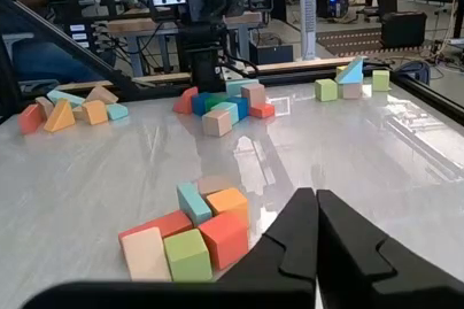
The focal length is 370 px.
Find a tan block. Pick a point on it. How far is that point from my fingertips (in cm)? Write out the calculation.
Where the fingertips would meet: at (310, 210), depth ≈ 10.9 cm
Tan block: at (142, 245), depth ≈ 31.4 cm
Forward = object depth - fingertip depth = 31.4 - 10.9 = 20.5 cm
Right of the fingertips ≈ -12.1 cm
Down from the fingertips ≈ 6.5 cm
Total distance = √(forward² + right² + down²) = √(20.5² + (-12.1)² + 6.5²) = 24.7 cm
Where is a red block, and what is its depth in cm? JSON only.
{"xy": [224, 232], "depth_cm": 32.6}
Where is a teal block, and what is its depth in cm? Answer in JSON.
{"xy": [194, 206], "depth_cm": 34.6}
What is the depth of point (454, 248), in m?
0.332
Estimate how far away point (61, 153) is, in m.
0.548
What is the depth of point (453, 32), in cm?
351.8
